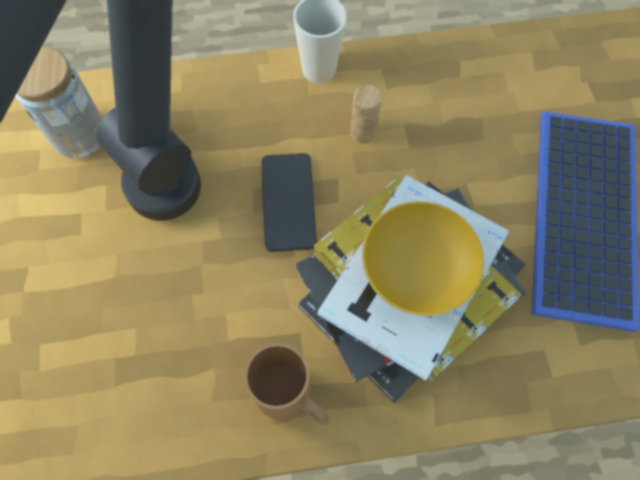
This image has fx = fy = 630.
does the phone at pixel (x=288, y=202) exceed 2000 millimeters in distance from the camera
No
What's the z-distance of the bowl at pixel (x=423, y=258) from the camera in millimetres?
741 millimeters
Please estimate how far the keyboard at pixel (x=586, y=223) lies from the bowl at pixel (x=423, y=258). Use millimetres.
250 millimeters
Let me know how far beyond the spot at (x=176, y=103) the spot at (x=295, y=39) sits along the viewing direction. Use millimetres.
1097 millimeters
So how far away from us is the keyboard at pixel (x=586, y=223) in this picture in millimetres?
830 millimeters
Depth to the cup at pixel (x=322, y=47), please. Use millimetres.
842 millimeters
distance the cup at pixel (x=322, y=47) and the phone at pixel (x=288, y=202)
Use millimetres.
212 millimeters
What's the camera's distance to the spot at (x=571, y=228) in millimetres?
830 millimeters
